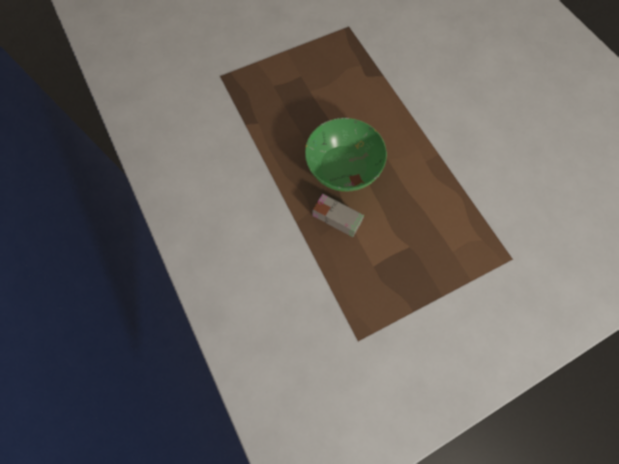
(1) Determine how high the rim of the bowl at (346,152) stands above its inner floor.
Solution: 4.2cm
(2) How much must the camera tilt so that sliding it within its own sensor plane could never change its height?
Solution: 20°
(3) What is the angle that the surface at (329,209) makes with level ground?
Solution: 0°
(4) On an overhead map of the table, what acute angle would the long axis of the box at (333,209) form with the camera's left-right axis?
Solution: 30°
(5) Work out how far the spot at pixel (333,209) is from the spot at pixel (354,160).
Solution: 10.8cm
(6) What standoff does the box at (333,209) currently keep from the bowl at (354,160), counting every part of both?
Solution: 1.3cm
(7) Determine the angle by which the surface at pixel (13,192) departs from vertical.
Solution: 0°
